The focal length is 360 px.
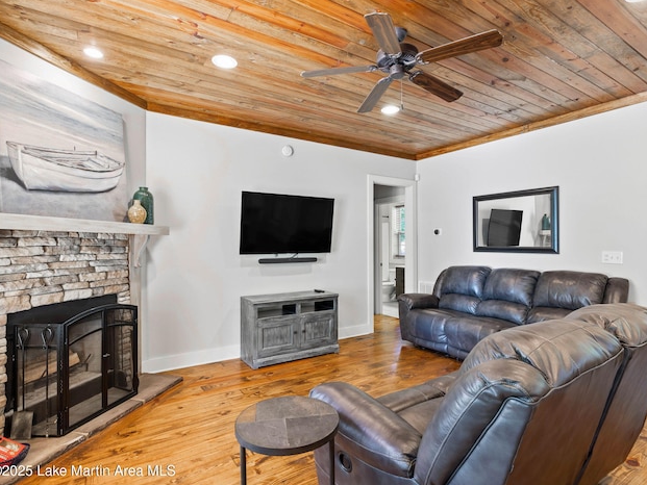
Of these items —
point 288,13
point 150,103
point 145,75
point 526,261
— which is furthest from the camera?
point 526,261

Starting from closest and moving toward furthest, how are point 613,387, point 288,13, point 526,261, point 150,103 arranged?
point 613,387, point 288,13, point 150,103, point 526,261

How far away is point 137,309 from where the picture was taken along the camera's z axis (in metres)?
3.03

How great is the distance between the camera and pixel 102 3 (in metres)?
2.03

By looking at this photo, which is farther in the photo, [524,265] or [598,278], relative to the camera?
[524,265]

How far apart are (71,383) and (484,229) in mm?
4584

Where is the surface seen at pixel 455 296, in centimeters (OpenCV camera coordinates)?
(163, 66, 447)

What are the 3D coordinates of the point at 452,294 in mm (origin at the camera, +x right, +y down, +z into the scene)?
(1621, 647, 4548)

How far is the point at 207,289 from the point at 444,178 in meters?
3.59

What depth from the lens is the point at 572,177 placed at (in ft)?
12.7

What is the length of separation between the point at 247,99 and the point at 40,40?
5.16 feet

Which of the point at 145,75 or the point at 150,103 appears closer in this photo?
the point at 145,75

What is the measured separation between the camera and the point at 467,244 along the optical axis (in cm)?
492

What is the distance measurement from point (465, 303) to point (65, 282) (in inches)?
155

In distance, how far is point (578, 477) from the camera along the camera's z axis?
1495 millimetres

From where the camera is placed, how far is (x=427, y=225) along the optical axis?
5.48m

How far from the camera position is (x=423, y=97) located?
3.39 metres

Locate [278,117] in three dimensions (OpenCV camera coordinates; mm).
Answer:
(-493, -1379, 3982)

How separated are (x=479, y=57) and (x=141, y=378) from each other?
152 inches

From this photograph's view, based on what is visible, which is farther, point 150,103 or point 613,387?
point 150,103

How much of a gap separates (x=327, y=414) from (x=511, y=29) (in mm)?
2509

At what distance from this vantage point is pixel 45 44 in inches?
97.9

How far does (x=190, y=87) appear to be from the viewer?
10.5ft
